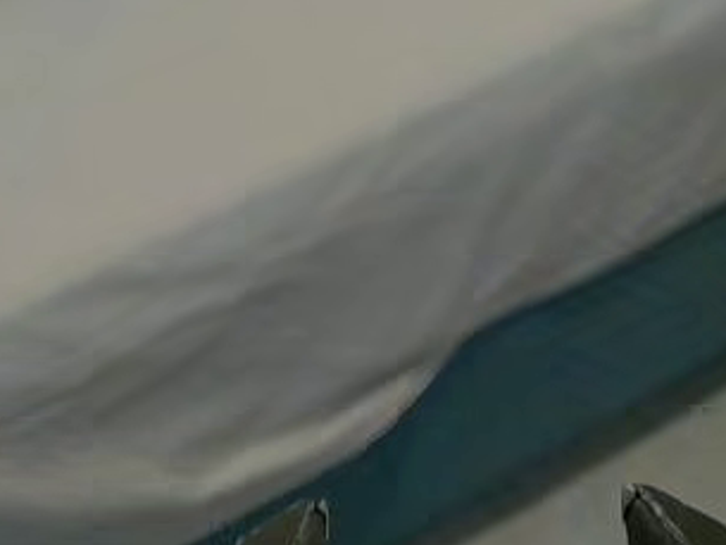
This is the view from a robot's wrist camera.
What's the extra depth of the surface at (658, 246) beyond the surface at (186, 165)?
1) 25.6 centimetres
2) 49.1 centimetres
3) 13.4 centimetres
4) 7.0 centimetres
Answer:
3
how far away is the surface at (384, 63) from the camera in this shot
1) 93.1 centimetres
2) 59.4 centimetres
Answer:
2
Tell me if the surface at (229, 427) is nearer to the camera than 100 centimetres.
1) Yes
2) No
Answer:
1
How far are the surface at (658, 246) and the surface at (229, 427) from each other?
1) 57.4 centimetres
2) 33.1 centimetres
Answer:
2
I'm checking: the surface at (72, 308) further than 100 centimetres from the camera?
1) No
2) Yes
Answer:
1
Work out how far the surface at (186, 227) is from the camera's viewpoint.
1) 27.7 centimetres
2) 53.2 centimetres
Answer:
2
